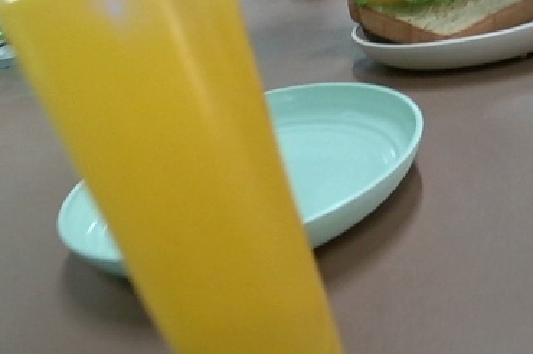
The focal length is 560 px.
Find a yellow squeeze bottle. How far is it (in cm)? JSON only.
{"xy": [121, 22], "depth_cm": 9.4}
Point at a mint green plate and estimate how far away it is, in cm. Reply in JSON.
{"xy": [349, 137], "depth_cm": 32.5}
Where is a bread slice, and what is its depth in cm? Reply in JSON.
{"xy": [496, 7], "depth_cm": 42.8}
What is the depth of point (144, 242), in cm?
11.4
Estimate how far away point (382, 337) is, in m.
0.19
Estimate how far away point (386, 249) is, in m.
0.23
